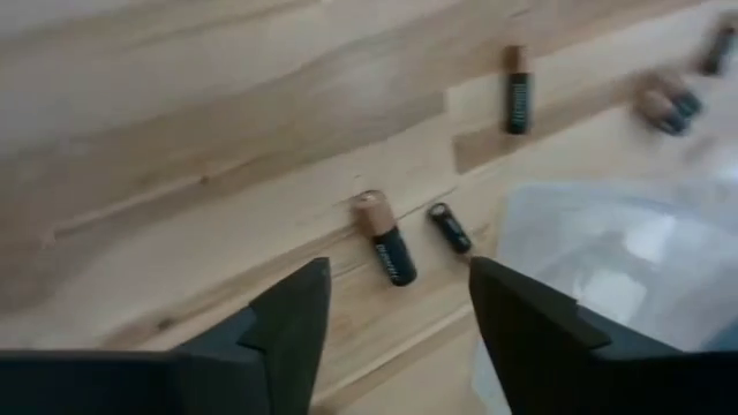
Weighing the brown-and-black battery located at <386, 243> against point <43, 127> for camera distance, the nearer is point <43, 127>.
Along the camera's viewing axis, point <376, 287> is 20 cm out.
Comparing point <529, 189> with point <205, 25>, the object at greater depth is point <529, 189>.
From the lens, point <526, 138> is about 22 cm away.
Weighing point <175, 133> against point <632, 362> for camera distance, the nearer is point <632, 362>.
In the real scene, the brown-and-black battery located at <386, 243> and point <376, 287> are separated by 3 cm, point to point.
